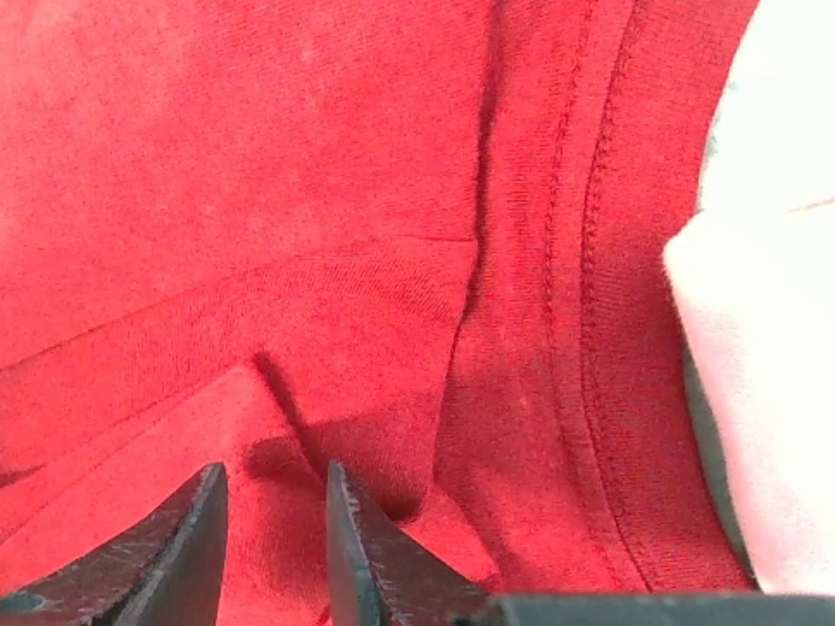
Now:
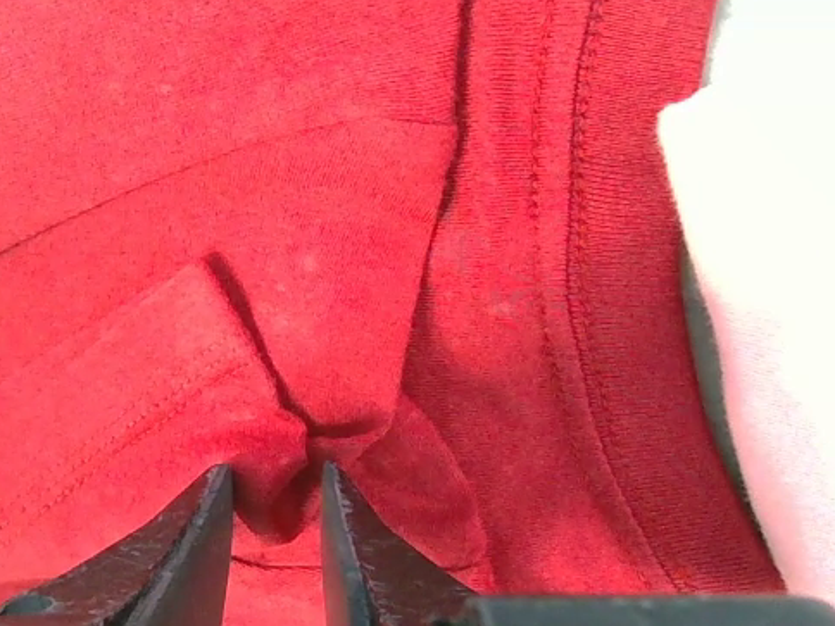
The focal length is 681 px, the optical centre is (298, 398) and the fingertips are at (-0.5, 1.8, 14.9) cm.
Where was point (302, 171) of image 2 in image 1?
[336, 281]
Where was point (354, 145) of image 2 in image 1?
[385, 259]
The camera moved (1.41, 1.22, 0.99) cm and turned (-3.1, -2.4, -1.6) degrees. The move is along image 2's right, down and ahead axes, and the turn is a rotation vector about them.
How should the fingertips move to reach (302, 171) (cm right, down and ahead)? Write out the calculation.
Match in image 1: (336, 281)
Lens distortion: small
Without the rotation = (336, 281) rotated by (3.1, 2.4, 1.6) degrees = (369, 244)
Parallax in y = 244 − 171 = 73 px
Pixels from centre = 244 − 398 = -154 px
Depth = (focal length × move down − pixels from centre × move ahead) / parallax = (681 × 1.22 − (-154) × 0.99) / 73 = (830.82 − (-152.46)) / 73 = 983.28 / 73 = 13.5 cm
Right of the camera = (x − centre x) × depth / focal length = (302 − 298) × 13.5 / 681 = 0.1 cm
Down from the camera = (y − centre y) × depth / focal length = (171 − 398) × 13.5 / 681 = -4.5 cm
Offset = (right, down, depth) − fingertips = (0.1, -4.5, 13.5) − (-0.5, 1.8, 14.9) = (0.6, -6.3, -1.4) cm
Between the fingers? no
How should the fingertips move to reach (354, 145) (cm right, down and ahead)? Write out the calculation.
Match in image 1: (385, 259)
Lens distortion: small
Without the rotation = (385, 259) rotated by (3.1, 2.4, 1.6) degrees = (420, 222)
Parallax in y = 222 − 145 = 77 px
Pixels from centre = 222 − 398 = -176 px
Depth = (focal length × move down − pixels from centre × move ahead) / parallax = (681 × 1.22 − (-176) × 0.99) / 77 = (830.82 − (-174.24)) / 77 = 1005.06 / 77 = 13.1 cm
Right of the camera = (x − centre x) × depth / focal length = (354 − 298) × 13.1 / 681 = 1.1 cm
Down from the camera = (y − centre y) × depth / focal length = (145 − 398) × 13.1 / 681 = -4.9 cm
Offset = (right, down, depth) − fingertips = (1.1, -4.9, 13.1) − (-0.5, 1.8, 14.9) = (1.6, -6.7, -1.8) cm
Between the fingers? no
